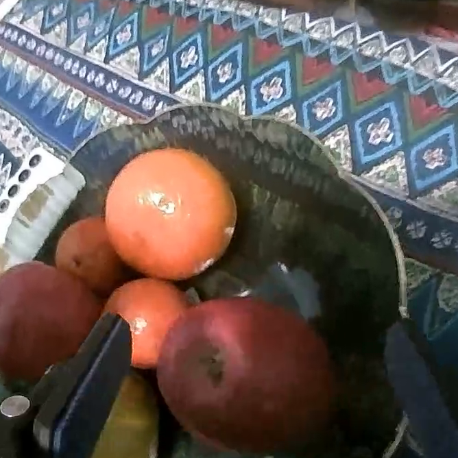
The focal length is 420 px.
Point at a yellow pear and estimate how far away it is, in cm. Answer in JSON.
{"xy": [123, 456], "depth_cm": 15.8}
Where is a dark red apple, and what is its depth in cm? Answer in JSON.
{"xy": [245, 376], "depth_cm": 14.4}
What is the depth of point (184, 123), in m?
0.231
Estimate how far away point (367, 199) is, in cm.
16.0
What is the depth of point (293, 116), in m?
0.244
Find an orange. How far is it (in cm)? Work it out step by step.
Location: (169, 203)
Edges: (123, 168), (215, 260)
Apparent size = sqrt((215 - 123)**2 + (260 - 168)**2) = 130 px
True size ~ 6.4 cm
Depth = focal length * true size / apparent size = 420 * 6.4 / 130 = 20.7 cm
